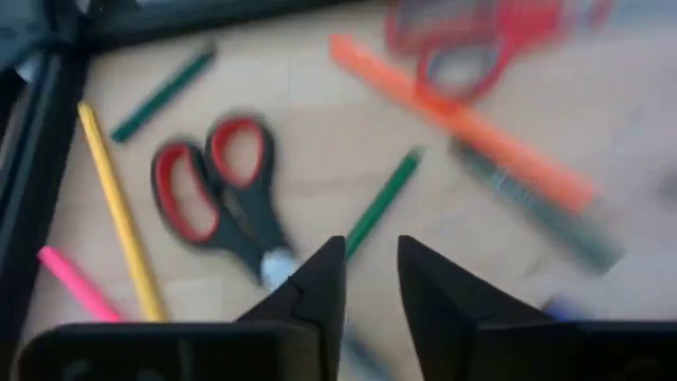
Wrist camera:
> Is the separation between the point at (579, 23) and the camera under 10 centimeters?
no
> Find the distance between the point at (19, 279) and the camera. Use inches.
The depth is 7.1 inches.
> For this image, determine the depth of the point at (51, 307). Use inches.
The point at (51, 307) sits about 7.2 inches away.
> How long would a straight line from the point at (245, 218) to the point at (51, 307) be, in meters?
Around 0.119 meters, point to point.
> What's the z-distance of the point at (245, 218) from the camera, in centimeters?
Somewhere near 17.9 centimeters.
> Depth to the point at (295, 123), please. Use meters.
0.200 meters.
